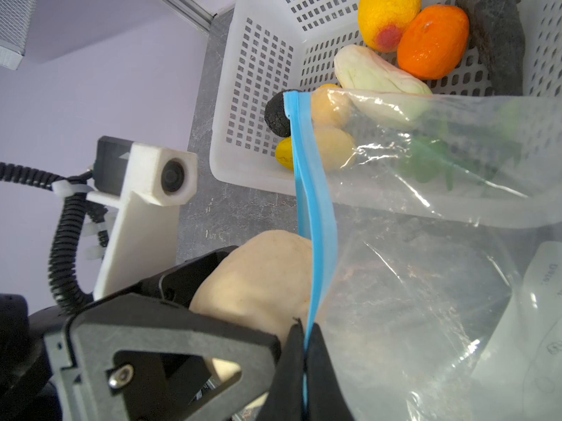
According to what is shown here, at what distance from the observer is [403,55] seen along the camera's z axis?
21.4 centimetres

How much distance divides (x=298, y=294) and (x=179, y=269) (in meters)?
0.081

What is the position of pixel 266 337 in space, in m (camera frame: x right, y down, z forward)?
(-0.005, 0.045, 0.092)

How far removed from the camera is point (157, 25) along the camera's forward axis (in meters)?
0.592

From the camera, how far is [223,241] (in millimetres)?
471

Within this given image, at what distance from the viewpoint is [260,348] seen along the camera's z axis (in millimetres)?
89

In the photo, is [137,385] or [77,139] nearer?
[137,385]

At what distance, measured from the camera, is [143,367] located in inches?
4.20

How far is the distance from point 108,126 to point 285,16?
46.9cm

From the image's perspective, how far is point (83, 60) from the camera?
524 millimetres

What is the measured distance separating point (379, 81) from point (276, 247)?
0.655ft

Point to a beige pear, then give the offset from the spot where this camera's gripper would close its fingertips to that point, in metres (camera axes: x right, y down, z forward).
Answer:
(265, 277), offset (-0.014, -0.020, 0.011)

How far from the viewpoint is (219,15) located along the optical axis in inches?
23.52

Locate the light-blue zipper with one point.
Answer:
(313, 204)

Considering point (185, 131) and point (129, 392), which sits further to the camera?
point (185, 131)

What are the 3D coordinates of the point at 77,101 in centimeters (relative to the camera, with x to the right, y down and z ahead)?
(-42.2, -21.5, 53.0)

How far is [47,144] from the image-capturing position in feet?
1.691

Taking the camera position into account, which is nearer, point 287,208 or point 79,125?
point 287,208

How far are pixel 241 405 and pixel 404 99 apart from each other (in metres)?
0.239
